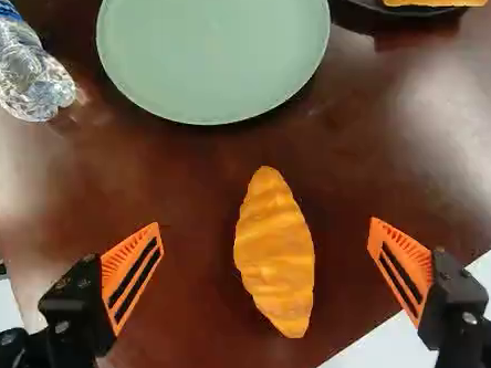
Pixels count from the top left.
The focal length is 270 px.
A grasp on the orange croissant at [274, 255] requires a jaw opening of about 6 centimetres.
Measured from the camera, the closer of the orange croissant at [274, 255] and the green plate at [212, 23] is the orange croissant.
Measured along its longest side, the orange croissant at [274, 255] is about 12 centimetres.
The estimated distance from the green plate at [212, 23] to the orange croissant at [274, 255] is 26 centimetres.
